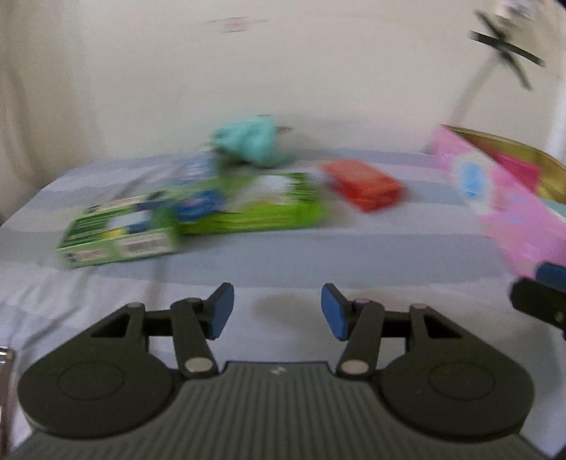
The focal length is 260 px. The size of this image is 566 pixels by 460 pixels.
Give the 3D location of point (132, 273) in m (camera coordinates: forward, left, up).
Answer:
(0.194, 0.119, -0.036)

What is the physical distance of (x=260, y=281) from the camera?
0.187m

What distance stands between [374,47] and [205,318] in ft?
1.432

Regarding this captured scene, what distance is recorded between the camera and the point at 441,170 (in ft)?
1.132

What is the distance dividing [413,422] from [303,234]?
0.195 m

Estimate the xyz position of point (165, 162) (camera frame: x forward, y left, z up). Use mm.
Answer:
(385, 176, 108)

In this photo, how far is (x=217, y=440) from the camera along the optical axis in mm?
37

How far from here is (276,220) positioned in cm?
23.0

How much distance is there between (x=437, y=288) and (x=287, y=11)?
41.1cm

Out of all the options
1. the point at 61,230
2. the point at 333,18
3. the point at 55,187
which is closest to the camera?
the point at 61,230

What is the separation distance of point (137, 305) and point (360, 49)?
43.6cm

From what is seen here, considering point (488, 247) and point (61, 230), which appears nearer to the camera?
point (488, 247)

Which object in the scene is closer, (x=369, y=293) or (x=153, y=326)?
(x=153, y=326)

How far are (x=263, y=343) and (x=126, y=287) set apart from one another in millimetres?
117

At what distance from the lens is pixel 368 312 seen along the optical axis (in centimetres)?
9.1

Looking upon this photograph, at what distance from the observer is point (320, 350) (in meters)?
0.142

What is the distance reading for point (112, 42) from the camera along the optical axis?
0.310m

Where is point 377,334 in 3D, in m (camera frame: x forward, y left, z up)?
(0.075, -0.032, -0.033)

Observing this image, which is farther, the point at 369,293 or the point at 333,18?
the point at 333,18

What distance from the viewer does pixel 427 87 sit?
35.4 cm

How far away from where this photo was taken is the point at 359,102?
0.385 meters

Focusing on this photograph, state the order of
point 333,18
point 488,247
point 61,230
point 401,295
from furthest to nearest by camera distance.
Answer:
point 333,18
point 61,230
point 488,247
point 401,295

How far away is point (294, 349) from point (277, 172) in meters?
0.240
